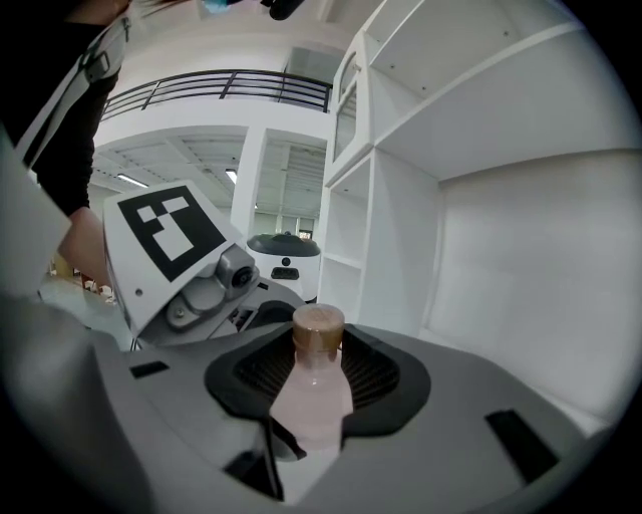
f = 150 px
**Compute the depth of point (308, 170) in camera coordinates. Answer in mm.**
The camera is 2948 mm from point (308, 170).

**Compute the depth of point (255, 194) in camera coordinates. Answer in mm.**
The camera is 1587 mm from point (255, 194).

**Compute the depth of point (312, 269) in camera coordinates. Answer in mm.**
The camera is 975 mm from point (312, 269).

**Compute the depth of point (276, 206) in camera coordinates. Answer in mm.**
The camera is 4105 mm from point (276, 206).

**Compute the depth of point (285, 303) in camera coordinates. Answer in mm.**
The camera is 129 mm from point (285, 303).

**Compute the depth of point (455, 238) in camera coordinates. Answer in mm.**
The camera is 326 mm from point (455, 238).

